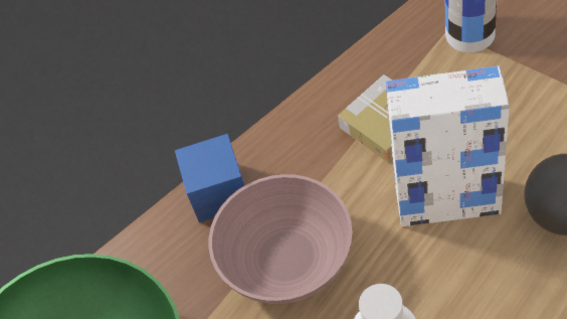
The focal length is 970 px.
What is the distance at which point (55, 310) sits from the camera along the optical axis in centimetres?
86.0

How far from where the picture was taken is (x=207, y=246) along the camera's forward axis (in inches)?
35.20

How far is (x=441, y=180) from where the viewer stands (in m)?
0.81

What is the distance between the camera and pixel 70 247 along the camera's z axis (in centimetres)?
191.2

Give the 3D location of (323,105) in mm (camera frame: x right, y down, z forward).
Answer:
(39, -54, 967)

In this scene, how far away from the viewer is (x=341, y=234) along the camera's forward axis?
0.85 metres

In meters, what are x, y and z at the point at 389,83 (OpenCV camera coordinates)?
(0.083, -0.060, 0.763)

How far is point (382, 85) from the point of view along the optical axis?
3.087ft

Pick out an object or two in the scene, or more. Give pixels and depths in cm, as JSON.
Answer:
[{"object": "ball", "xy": [566, 194], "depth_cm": 79.3}]

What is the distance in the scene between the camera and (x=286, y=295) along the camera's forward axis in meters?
0.84

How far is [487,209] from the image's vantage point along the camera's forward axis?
85.7 cm
